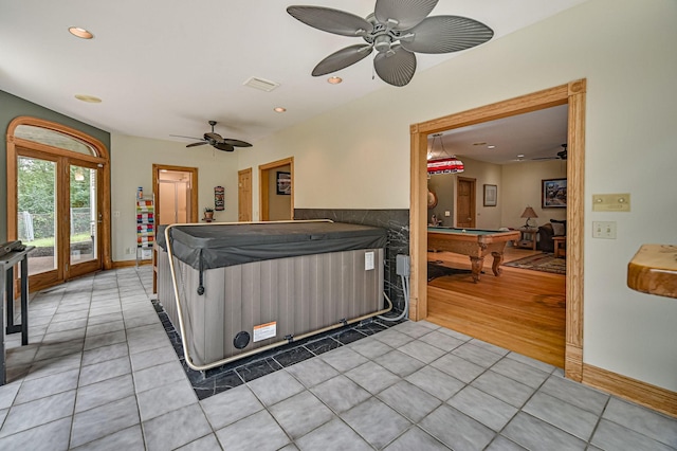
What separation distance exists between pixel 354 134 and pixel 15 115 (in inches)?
179

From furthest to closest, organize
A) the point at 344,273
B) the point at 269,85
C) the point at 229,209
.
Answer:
the point at 229,209, the point at 269,85, the point at 344,273

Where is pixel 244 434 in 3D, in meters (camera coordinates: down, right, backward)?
(1.12, -0.50, -1.65)

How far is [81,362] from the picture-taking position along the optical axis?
95.3 inches

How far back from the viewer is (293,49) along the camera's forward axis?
9.45 ft

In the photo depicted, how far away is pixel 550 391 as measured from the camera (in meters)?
2.07

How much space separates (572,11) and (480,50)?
0.69 metres

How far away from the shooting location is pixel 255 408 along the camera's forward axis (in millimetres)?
1873

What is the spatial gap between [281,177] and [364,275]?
4799 mm

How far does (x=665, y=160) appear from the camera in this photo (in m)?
1.88

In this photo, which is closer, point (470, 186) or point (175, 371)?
point (175, 371)

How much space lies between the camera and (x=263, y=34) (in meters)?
2.63

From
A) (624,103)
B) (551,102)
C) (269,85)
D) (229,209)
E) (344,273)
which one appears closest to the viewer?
(624,103)

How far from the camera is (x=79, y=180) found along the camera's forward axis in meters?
5.38

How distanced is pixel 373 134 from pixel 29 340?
13.3ft

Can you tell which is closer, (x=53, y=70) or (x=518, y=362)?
(x=518, y=362)

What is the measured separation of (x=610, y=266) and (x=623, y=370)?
0.69 metres

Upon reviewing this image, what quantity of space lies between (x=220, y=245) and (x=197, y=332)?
658 millimetres

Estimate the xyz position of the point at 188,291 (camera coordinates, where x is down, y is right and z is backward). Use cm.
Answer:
(51, -115, -236)

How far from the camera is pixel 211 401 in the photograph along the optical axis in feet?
6.36

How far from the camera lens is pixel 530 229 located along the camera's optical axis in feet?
29.3

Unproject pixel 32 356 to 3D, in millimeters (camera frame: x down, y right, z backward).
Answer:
(1061, -2488, -2496)

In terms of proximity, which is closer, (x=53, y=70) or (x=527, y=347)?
(x=527, y=347)
